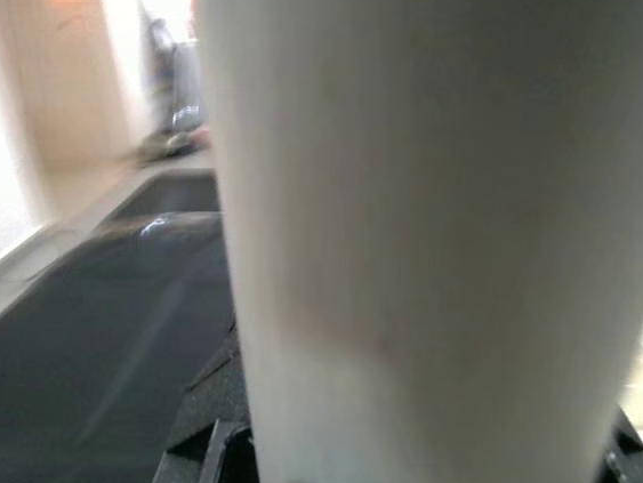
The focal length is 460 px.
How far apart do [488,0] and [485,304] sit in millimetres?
27

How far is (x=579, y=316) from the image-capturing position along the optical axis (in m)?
0.047

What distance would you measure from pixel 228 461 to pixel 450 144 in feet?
0.162

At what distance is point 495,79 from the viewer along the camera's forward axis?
37 mm

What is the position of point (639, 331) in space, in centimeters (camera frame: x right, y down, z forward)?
(3.7, 1.0, 5.2)

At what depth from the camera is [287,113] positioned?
0.043 meters

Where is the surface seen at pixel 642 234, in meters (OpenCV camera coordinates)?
(0.031, -0.001, 0.044)

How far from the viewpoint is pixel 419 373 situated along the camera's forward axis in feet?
0.166

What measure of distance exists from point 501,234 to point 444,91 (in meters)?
0.014

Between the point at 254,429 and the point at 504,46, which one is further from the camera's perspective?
the point at 254,429

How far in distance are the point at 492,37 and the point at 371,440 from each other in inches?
1.81

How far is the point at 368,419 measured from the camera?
5.5cm

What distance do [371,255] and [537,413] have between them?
2.8cm

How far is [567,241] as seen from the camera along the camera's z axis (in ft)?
0.140

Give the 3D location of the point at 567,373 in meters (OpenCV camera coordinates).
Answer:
(0.027, 0.015, 0.050)

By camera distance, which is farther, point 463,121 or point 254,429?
point 254,429

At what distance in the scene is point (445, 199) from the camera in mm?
42

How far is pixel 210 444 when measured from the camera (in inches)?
2.45

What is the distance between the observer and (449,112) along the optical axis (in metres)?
0.039
